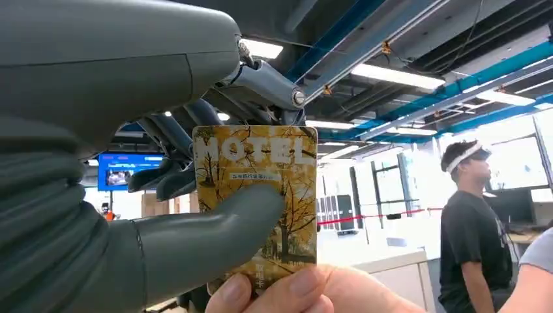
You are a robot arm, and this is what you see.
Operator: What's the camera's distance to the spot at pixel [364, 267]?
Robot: I'd say 13.8 inches.
